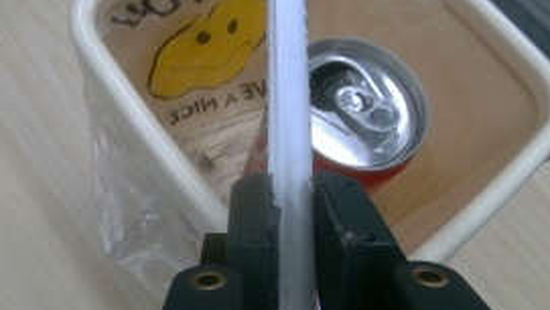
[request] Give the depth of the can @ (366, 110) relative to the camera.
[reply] 15.7 cm
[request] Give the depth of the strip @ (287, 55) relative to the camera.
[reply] 11.7 cm
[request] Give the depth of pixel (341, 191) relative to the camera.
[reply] 9.1 cm
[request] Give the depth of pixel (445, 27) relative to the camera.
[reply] 21.5 cm
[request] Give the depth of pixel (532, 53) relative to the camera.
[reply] 19.4 cm
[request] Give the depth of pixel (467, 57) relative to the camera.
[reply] 21.4 cm
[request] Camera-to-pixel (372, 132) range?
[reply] 15.3 cm
